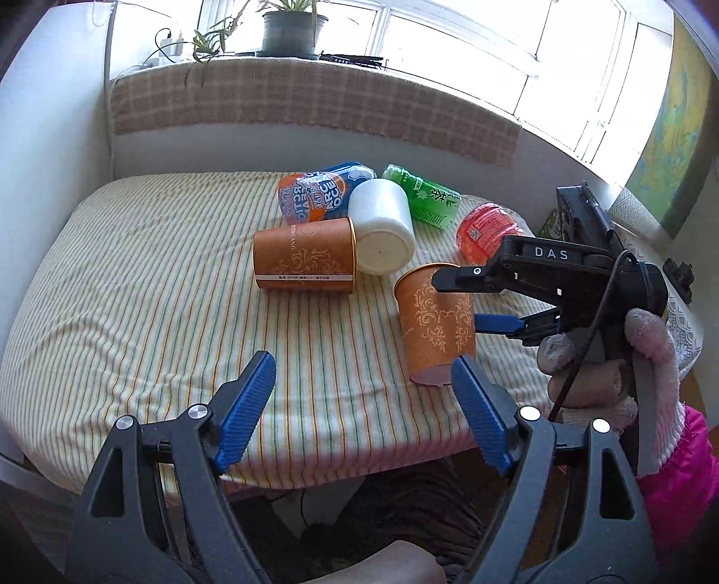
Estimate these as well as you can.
<question>Roughly how far is the surface at (245, 402) from the surface at (206, 464) in the actual scene? (Unit: cm) Return JSON.</question>
<answer>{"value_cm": 3.3}</answer>
<question>Is the surface at (245, 402) further away from the camera than the surface at (206, 464)? Return JSON.</question>
<answer>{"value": true}</answer>
<question>Along the viewing direction, how far away is the surface at (500, 132)? (Unit: cm) Return JSON.</question>
<answer>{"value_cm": 51.3}</answer>
<question>I wonder if the surface at (522, 298) is further away from the camera than the surface at (532, 187). Return JSON.</question>
<answer>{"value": false}</answer>
<question>between the surface at (371, 436) and the surface at (221, 440) which is further from camera
Return JSON.</question>
<answer>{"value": "surface at (371, 436)"}</answer>
<question>How far is the surface at (532, 187) to the surface at (371, 436)? (Unit: cm) Return JSON.</question>
<answer>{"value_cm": 77.7}</answer>
